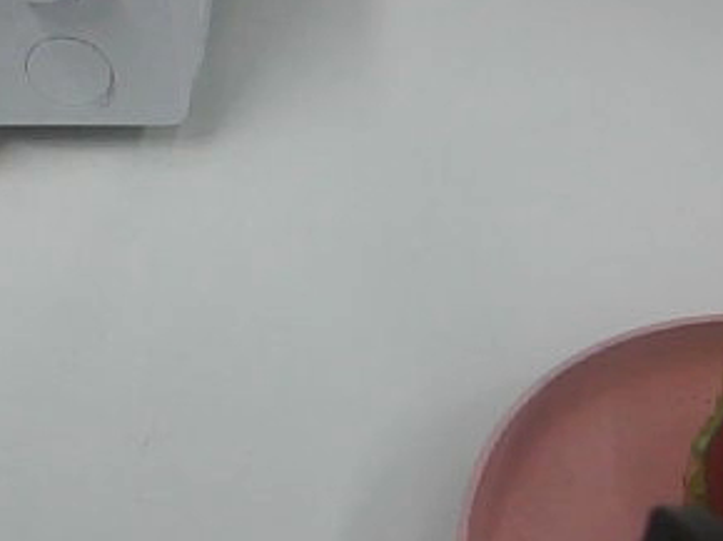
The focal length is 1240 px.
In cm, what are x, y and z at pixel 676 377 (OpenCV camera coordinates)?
(10.0, 3.4, 41.2)

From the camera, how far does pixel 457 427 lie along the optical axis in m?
0.42

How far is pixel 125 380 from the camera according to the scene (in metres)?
0.43

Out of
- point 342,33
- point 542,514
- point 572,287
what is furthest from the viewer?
point 342,33

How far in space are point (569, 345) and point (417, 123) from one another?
133 mm

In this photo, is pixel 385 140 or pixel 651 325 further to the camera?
pixel 385 140

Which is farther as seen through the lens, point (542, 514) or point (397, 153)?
point (397, 153)

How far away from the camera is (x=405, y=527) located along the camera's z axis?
395mm

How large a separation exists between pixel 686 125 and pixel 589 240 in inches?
3.20

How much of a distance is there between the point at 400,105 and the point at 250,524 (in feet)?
0.71

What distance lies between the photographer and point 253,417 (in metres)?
0.42

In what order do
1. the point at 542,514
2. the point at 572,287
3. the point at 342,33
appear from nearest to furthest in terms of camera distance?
the point at 542,514
the point at 572,287
the point at 342,33

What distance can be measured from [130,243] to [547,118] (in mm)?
183

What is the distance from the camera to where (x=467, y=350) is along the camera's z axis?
445 mm

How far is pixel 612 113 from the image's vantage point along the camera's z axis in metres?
0.54

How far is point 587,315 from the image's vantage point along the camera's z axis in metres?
0.46

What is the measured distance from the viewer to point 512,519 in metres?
0.38

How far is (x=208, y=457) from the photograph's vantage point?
412mm

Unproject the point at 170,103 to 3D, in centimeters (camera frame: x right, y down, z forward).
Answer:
(-8.0, -7.0, 51.5)

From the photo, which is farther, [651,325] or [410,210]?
[410,210]

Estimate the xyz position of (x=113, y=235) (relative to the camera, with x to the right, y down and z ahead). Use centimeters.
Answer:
(-9.9, -1.4, 48.9)

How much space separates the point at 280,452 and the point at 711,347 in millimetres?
143

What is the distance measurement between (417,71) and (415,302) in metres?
0.14
